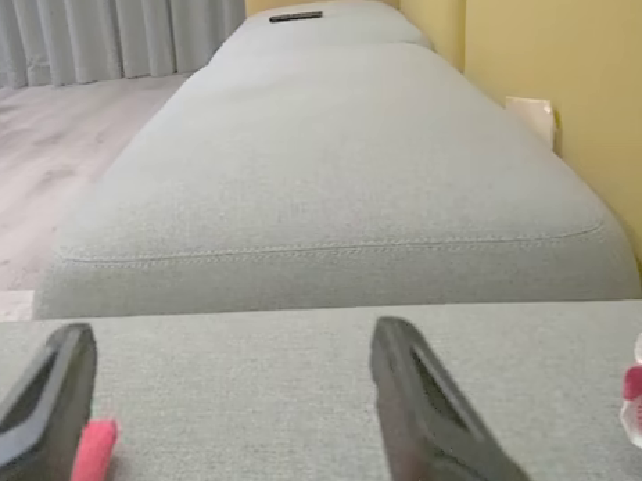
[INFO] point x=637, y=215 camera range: 68.5 cm
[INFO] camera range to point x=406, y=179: 67.9 cm
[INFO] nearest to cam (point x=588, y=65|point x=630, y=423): point x=630, y=423
